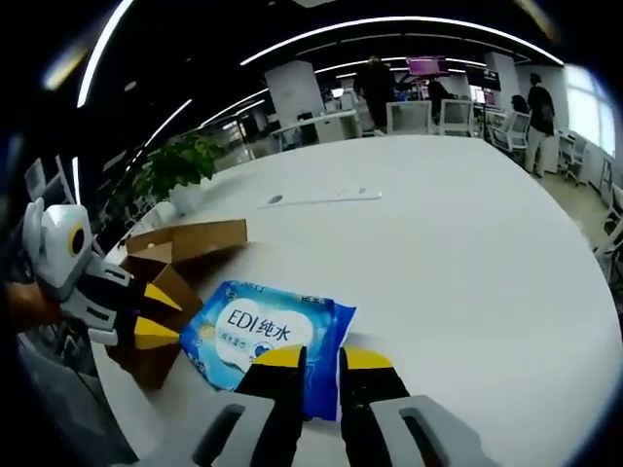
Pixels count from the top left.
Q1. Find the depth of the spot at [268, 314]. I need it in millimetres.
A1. 185

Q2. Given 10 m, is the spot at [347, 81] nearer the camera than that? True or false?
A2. true

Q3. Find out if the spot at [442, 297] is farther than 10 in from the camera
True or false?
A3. false

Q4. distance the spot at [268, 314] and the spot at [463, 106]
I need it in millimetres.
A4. 2647

